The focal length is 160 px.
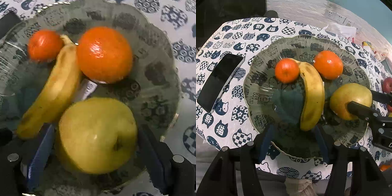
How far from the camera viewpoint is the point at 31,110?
168 millimetres

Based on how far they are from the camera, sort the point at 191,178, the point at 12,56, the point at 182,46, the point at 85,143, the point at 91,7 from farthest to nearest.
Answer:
the point at 12,56, the point at 91,7, the point at 182,46, the point at 85,143, the point at 191,178

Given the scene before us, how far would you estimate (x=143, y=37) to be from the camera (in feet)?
0.55

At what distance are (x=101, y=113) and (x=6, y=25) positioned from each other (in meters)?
0.30

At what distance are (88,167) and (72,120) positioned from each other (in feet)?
0.11

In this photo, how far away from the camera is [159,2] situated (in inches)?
7.87

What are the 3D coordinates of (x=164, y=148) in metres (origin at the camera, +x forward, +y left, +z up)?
(0.084, -0.039, -0.030)

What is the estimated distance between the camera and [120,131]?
102mm

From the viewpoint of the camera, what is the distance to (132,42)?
0.18 meters

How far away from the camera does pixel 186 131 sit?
14.2 cm

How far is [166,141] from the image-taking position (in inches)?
5.75

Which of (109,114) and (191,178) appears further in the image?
(109,114)

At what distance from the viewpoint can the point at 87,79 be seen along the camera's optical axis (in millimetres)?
199

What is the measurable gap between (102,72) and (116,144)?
0.08 metres

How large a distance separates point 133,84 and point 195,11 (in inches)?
6.15

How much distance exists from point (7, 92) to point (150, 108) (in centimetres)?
20.3

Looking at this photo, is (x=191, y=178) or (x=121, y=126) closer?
(x=191, y=178)

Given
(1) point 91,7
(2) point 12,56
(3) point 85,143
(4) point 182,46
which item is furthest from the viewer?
(2) point 12,56

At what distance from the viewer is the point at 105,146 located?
97 mm

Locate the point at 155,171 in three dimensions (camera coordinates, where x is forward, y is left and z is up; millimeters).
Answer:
(76, -31, -40)

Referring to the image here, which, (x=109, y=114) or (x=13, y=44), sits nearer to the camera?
(x=109, y=114)

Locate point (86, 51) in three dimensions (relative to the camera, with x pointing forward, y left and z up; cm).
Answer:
(15.6, 1.1, 4.7)

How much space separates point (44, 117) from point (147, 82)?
0.12 metres
